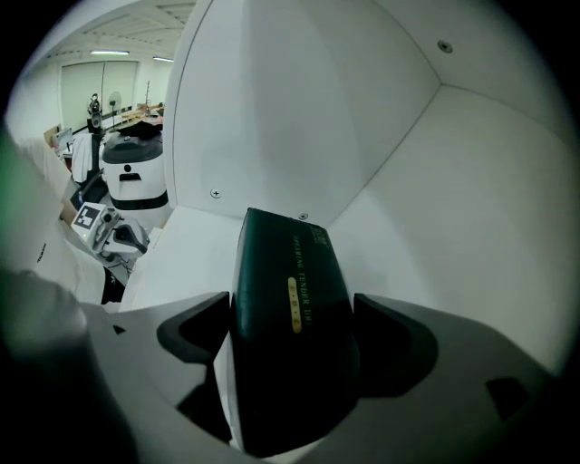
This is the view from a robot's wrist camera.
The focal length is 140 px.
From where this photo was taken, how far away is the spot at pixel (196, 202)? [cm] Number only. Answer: 16.0
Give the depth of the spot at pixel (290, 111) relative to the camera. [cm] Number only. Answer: 10.2
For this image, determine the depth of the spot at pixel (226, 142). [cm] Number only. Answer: 11.5
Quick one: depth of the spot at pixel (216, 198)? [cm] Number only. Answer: 16.1
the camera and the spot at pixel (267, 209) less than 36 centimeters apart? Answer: Yep.
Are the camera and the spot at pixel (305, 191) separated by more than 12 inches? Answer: Nope.
